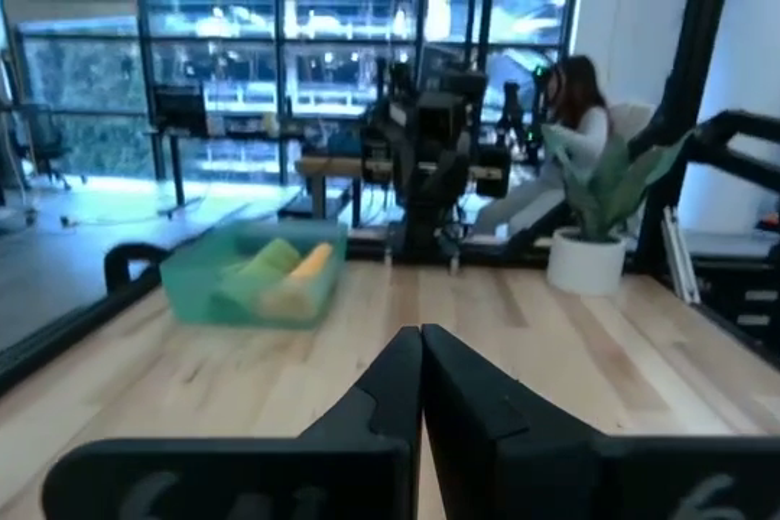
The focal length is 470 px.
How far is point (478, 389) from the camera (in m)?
0.07
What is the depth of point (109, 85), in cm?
364.2
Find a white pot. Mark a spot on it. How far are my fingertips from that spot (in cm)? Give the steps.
Where the fingertips would meet: pixel (417, 346), depth ≈ 11.0 cm
White pot: pixel (587, 265), depth ≈ 64.3 cm
Forward = object depth - fingertip depth = 64.3 - 11.0 = 53.3 cm
Right of the fingertips ≈ 28.4 cm
Down from the fingertips ≈ -1.9 cm
Straight-line distance = √(forward² + right² + down²) = √(53.3² + 28.4² + (-1.9)²) = 60.4 cm
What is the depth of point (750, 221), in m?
2.96
